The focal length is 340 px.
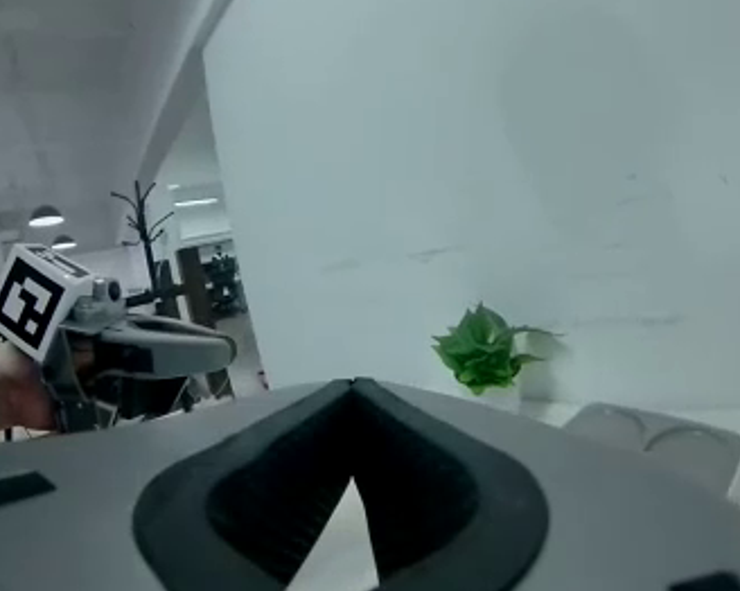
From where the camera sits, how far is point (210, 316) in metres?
2.44

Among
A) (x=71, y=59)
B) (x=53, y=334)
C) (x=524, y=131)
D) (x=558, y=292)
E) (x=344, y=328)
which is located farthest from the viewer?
(x=71, y=59)

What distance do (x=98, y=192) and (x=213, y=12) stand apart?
5387mm

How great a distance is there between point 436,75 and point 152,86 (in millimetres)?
2326

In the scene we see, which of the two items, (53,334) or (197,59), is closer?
(53,334)

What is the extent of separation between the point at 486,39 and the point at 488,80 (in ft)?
0.23

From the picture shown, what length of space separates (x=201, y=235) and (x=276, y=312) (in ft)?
13.47

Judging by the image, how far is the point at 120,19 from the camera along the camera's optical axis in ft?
6.64

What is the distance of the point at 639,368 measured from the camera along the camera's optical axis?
17.79 inches

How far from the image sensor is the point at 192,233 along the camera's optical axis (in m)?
4.53

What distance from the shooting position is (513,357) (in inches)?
20.27

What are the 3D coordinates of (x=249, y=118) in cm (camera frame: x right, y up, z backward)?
(-42.9, 61.0, -103.6)

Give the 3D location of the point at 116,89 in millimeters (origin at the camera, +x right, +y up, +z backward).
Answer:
(-3213, 2422, -3071)

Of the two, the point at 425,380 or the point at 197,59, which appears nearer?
the point at 425,380

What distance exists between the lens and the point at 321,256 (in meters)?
0.94

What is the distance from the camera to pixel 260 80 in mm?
926

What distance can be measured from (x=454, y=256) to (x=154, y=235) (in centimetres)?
196.9

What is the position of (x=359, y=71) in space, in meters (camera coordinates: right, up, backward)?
(-0.019, 0.491, -0.640)

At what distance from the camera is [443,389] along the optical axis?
29.46 inches

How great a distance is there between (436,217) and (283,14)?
78.2cm

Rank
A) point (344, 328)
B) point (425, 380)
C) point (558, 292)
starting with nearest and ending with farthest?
point (558, 292) → point (425, 380) → point (344, 328)

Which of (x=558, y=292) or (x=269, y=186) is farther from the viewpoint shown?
(x=269, y=186)

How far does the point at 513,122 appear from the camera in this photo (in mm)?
469
